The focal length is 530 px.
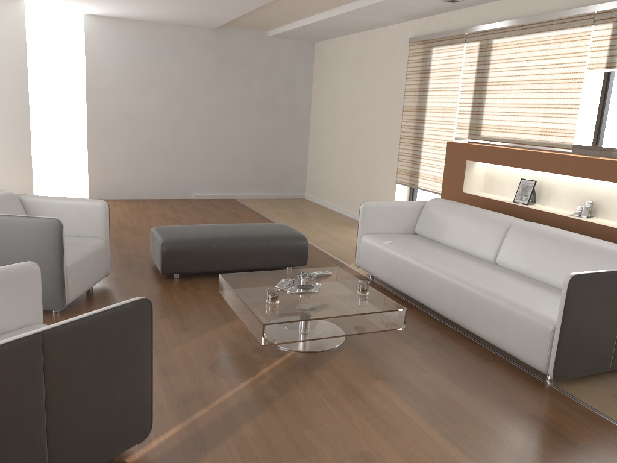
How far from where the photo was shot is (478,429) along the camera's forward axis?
2.49 meters

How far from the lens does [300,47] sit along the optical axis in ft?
27.7

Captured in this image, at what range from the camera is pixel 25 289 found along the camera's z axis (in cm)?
237

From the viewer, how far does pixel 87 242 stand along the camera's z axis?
3.85 metres

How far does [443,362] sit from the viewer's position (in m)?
3.16

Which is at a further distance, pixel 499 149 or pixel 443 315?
pixel 499 149

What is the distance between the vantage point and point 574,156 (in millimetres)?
4097

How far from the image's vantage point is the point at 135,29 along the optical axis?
24.4 ft

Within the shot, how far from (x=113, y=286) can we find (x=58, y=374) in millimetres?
2441

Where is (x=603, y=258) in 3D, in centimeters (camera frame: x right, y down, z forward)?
(181, 16, 328)

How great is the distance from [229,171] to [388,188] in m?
2.86

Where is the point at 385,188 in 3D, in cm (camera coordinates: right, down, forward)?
(98, -54, 674)

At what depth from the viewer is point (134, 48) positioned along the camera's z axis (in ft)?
24.5

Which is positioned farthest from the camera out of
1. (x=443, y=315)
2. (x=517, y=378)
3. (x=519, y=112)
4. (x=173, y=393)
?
(x=519, y=112)

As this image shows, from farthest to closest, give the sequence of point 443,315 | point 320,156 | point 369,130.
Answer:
1. point 320,156
2. point 369,130
3. point 443,315

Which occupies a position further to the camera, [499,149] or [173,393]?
[499,149]

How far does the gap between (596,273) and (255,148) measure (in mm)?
6338

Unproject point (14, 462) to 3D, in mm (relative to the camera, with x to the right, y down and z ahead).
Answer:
(-924, 725, 1677)

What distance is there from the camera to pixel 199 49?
25.7 feet

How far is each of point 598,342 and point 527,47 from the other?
2.74 m

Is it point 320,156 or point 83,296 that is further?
point 320,156

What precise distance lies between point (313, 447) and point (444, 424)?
0.66 metres

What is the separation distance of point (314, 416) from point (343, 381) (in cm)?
38
